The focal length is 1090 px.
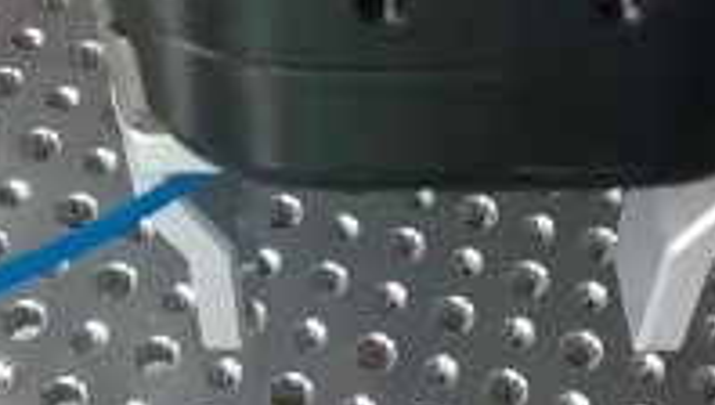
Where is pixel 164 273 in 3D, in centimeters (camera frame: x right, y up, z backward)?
(-4.1, -1.5, -23.2)

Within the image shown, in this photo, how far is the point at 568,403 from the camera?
22.7 cm

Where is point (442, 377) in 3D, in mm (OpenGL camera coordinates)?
(18, -37, -229)

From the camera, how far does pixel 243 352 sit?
0.734ft

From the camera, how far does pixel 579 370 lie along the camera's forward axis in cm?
22.9

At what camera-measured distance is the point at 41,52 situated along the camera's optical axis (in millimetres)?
263

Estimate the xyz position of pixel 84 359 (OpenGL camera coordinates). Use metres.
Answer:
(-0.055, -0.032, -0.219)

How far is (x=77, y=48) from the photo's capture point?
26.6 cm

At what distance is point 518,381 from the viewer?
22.7 centimetres

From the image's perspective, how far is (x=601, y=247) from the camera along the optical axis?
0.252 metres

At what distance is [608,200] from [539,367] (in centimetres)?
4.9

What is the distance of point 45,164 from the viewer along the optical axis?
245 millimetres

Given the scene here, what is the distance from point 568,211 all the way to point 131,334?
0.336ft

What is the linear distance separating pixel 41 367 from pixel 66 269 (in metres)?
0.023

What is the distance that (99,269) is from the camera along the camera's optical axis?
0.758 ft
